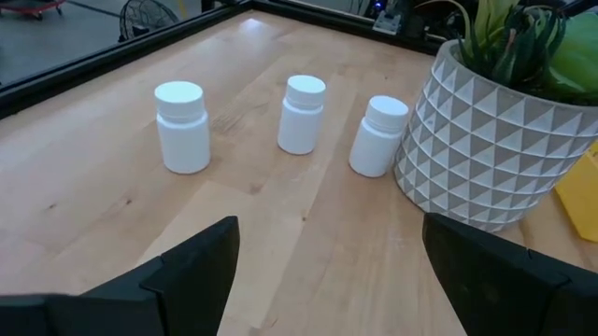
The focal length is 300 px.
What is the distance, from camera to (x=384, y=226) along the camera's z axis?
25.6cm

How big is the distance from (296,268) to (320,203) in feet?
0.222

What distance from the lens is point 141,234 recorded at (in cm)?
21.4

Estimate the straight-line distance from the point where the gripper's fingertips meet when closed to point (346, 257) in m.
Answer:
0.128

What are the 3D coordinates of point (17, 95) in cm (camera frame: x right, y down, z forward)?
(-27.5, -7.3, 29.0)

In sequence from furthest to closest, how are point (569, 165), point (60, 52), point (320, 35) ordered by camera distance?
point (60, 52), point (320, 35), point (569, 165)

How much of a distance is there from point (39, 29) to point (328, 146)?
10.273 ft

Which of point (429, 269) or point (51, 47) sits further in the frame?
point (51, 47)

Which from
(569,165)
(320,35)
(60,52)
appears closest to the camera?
(569,165)

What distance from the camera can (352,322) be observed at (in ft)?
0.624

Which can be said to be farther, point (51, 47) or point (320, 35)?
point (51, 47)

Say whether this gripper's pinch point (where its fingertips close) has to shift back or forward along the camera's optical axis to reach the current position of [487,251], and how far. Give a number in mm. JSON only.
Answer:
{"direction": "back", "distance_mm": 36}

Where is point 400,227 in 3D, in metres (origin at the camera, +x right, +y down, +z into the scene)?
(0.085, 0.048, 0.258)

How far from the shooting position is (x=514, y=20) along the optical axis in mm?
194

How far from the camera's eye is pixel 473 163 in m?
0.226

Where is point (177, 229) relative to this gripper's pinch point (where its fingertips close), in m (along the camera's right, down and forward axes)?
(-0.102, 0.024, 0.112)

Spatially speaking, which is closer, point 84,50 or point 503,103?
point 503,103

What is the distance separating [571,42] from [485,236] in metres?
0.178

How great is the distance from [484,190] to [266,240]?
17.2 cm

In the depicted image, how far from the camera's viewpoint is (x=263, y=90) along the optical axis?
1.322 ft

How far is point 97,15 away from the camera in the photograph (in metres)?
2.780

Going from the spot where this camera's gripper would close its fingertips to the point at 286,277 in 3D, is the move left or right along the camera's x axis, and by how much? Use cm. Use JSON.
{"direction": "left", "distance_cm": 2.0}

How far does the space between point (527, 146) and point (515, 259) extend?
0.572 feet

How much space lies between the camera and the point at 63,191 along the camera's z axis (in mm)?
230

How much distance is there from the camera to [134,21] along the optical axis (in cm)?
150.3

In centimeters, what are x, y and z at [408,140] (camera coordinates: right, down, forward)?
(9.7, -2.8, 27.4)

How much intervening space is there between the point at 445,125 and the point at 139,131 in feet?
0.920
